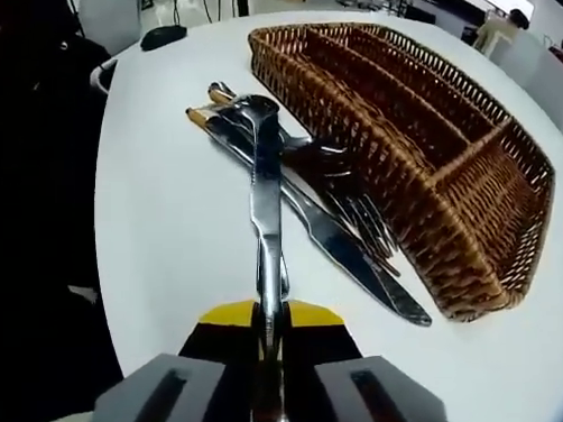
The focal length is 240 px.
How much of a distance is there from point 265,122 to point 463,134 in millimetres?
231

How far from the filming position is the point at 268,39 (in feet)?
0.798

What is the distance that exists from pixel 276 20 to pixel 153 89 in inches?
13.80

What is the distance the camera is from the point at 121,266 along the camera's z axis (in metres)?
0.136

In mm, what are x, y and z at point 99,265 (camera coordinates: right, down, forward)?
(-133, 43, 134)

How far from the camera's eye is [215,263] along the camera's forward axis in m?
0.144

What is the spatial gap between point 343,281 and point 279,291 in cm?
4.1

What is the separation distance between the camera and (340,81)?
9.66 inches

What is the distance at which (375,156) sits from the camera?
0.465 feet

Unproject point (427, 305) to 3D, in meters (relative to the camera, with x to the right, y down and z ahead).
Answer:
(0.100, 0.066, 0.131)

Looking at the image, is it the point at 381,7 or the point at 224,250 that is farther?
the point at 381,7

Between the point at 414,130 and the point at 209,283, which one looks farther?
the point at 414,130

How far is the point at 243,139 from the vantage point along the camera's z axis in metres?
0.182

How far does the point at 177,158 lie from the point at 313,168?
0.379 ft

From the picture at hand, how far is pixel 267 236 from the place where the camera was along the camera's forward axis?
0.150 m

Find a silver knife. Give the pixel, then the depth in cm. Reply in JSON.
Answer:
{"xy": [265, 203], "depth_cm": 16.1}

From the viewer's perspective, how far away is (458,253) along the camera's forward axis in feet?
0.343

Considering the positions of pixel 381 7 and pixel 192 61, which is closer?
pixel 192 61
